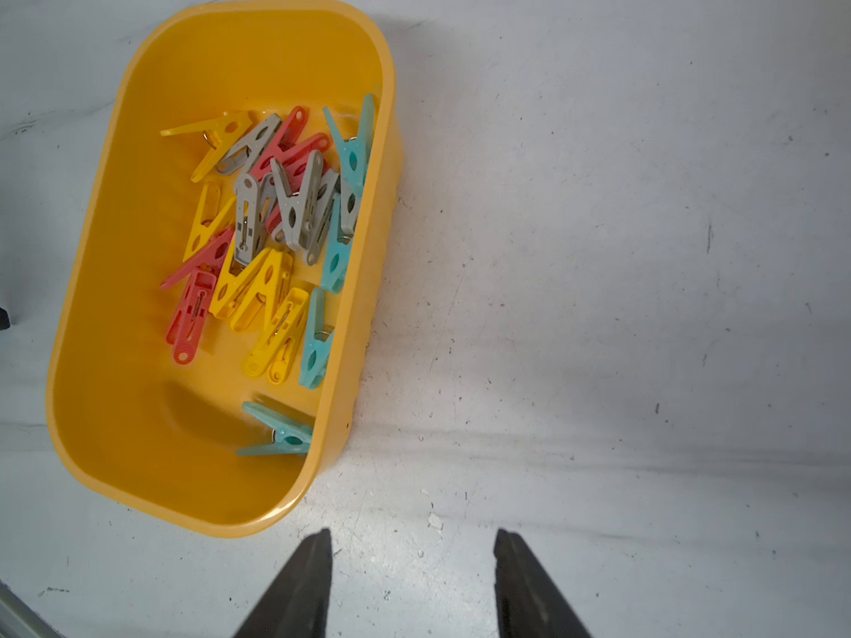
<question>83mm forward along the gripper axis — would that still leave it short of the teal clothespin at x=315, y=346?</question>
<answer>Yes</answer>
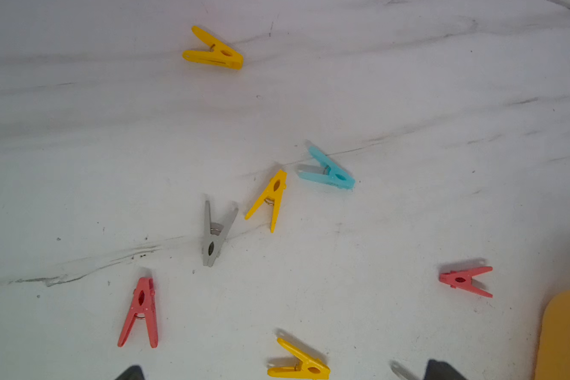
<question>100mm forward along the gripper axis — would that still leave it short of the yellow clothespin at x=221, y=56?</question>
<answer>Yes</answer>
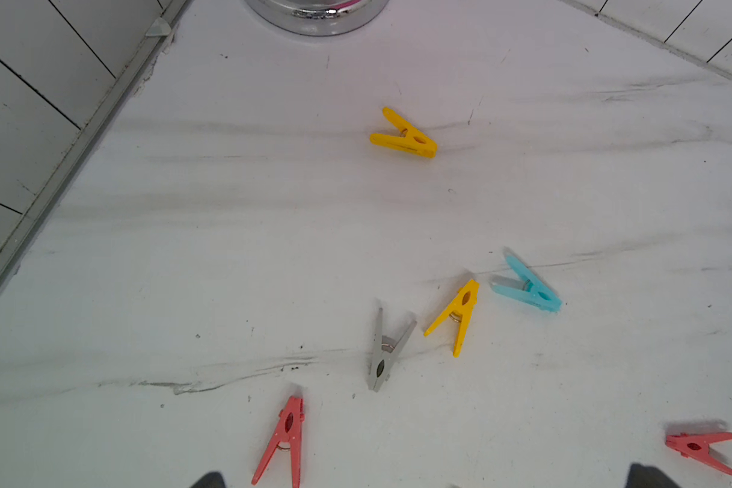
<question>90mm forward along the gripper axis — would that still leave it short of the red clothespin at x=289, y=431?</question>
<answer>Yes</answer>
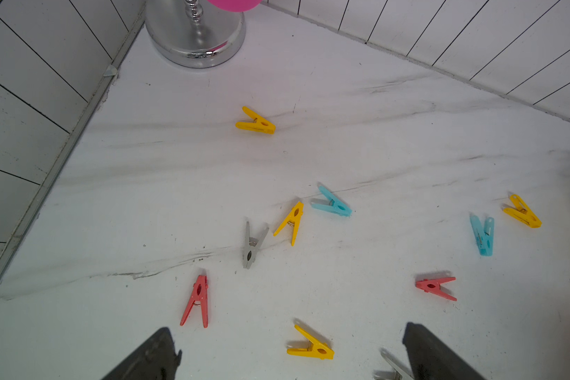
<question>60mm forward along the gripper axis — would that still leave it short of the red clothespin at x=199, y=296?</question>
<answer>Yes</answer>
